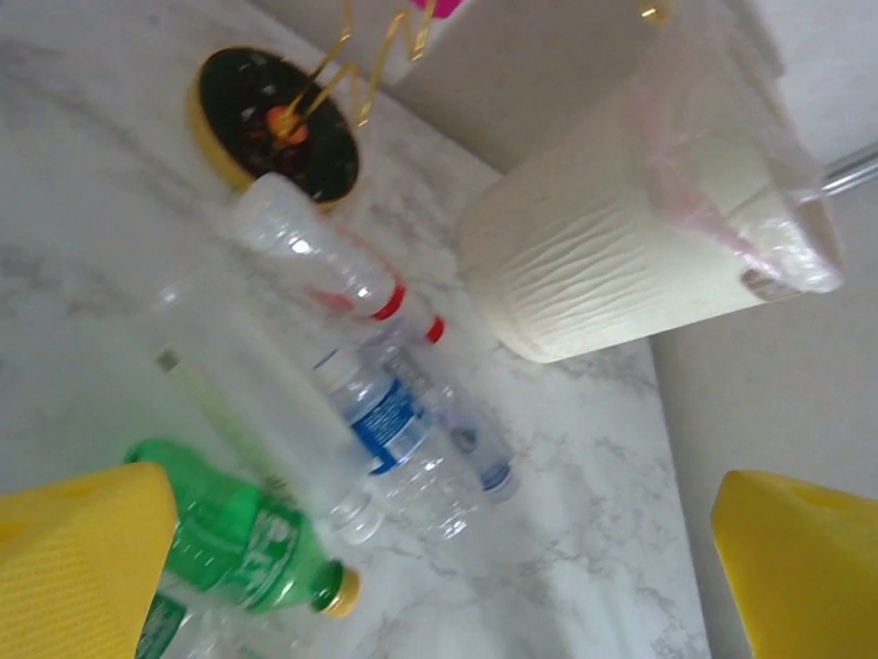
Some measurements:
Would the gripper be moving away from the green label seen at (166, 614) if it traveled left?
A: No
B: Yes
A: No

If the gripper moves 170 millimetres straight forward, do its fingertips overshoot the position level with the green label seen at (166, 614)?
A: No
B: Yes
B: Yes

If the robot moves its gripper to the right, does the gripper move away from the green bottle seen at (248, 548)?
A: Yes
B: No
A: Yes

As seen in this image, should the gripper go down or up to line up with the green label seen at (166, 614)?
A: down
B: up
A: down

